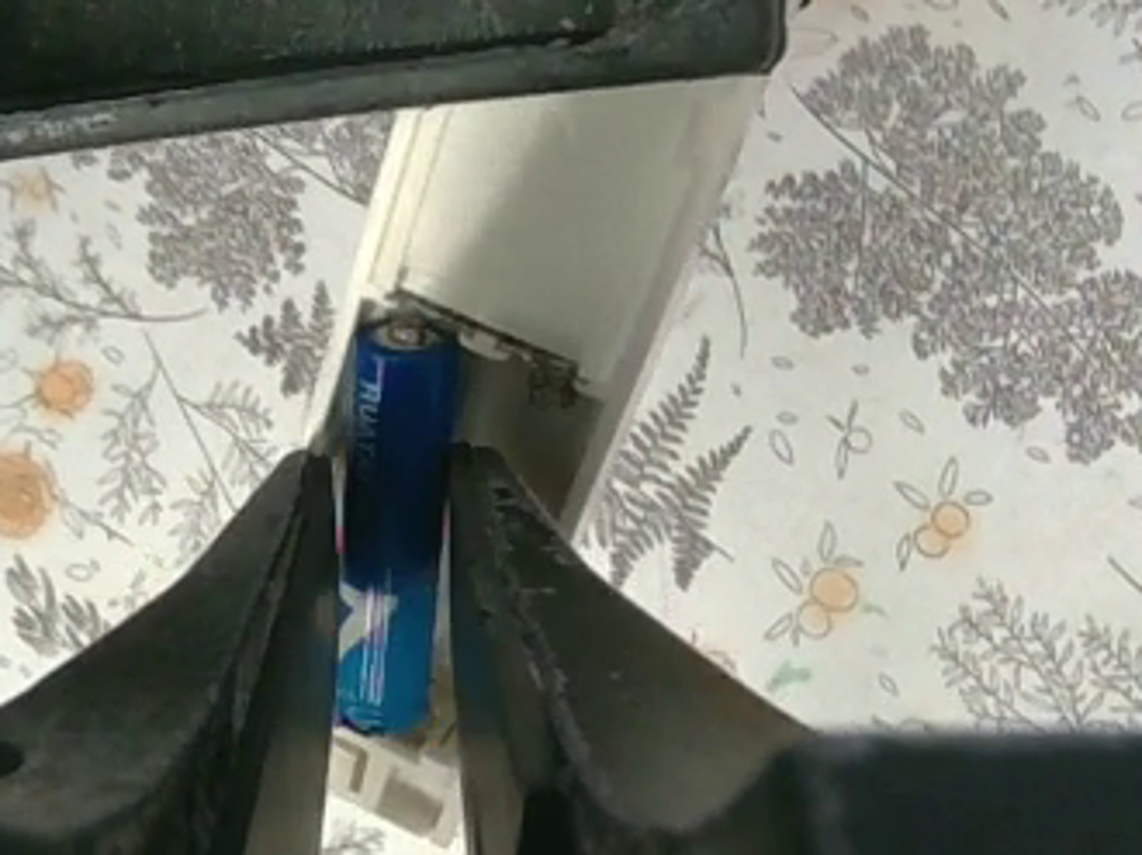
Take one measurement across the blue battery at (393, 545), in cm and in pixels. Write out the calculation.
Actual size ≈ 4.1 cm
Edge pixels: (381, 732), (409, 318)
Size in the image = √((409 - 381)² + (732 - 318)²) = 415 px
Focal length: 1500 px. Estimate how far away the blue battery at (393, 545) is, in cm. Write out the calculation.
Distance = focal length · actual size / size in the image = 1500 · 4.1 / 415 = 14.8 cm
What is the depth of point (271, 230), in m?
0.474
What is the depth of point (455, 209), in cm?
13.5
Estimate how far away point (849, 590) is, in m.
0.411
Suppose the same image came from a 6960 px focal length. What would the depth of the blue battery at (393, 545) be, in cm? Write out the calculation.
Distance = focal length · actual size / size in the image = 6960 · 4.1 / 415 = 68.8 cm
